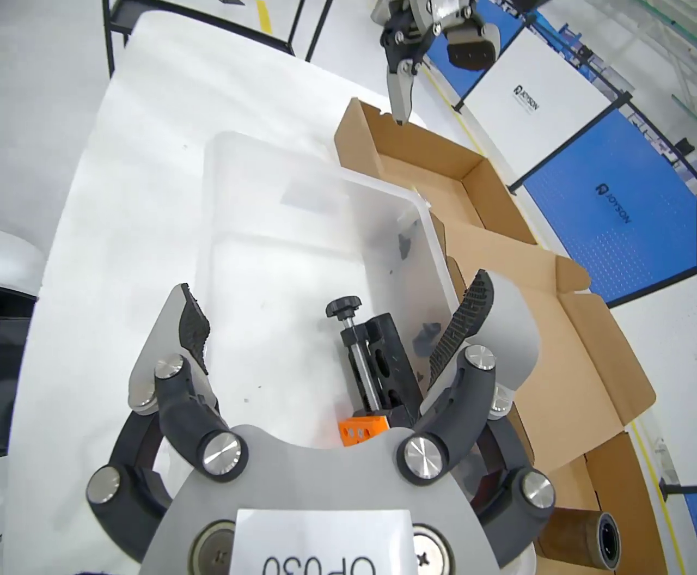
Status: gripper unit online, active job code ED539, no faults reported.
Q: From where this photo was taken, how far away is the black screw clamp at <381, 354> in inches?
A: 8.0
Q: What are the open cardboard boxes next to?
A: They are next to the translucent plastic bin.
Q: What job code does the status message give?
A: The active job code is ED539.
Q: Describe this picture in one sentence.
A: A robot gripper is held over a white table with a translucent plastic bin holding a black and orange tool, with open cardboard boxes beside it.
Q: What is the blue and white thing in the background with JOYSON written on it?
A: A row of partition panels
